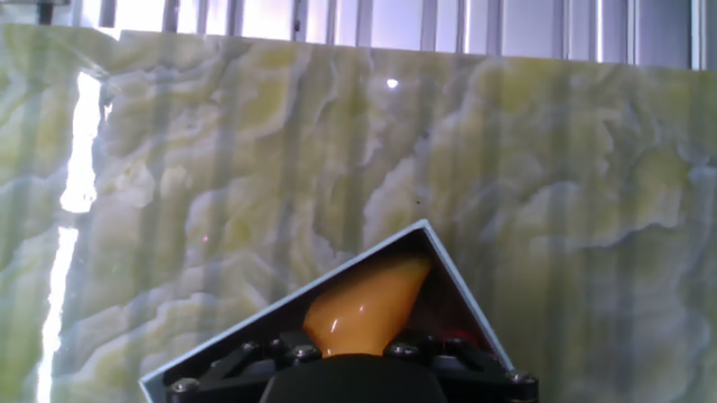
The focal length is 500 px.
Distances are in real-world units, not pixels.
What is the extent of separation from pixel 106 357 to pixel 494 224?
23.4 centimetres

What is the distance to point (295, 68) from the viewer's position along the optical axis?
303 millimetres

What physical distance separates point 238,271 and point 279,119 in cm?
9.2

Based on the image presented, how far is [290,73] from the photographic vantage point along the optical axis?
0.303 m

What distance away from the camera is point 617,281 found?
0.288 metres

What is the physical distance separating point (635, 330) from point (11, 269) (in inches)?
14.12

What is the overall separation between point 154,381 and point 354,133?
6.52 inches

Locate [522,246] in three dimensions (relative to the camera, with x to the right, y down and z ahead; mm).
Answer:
(92, 29, 291)

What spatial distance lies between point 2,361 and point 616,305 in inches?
13.82

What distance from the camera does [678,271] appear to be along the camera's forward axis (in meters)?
0.287

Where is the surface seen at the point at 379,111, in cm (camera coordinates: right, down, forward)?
(1.0, -5.1, 30.0)

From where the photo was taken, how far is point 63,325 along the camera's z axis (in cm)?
29.1

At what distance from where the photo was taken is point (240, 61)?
304 millimetres

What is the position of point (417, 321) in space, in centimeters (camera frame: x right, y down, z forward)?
(3.2, 7.1, 28.9)

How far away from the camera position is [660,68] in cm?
29.8

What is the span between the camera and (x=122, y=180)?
0.299 meters

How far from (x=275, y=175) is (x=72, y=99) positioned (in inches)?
5.14

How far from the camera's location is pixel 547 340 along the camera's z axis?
285 millimetres
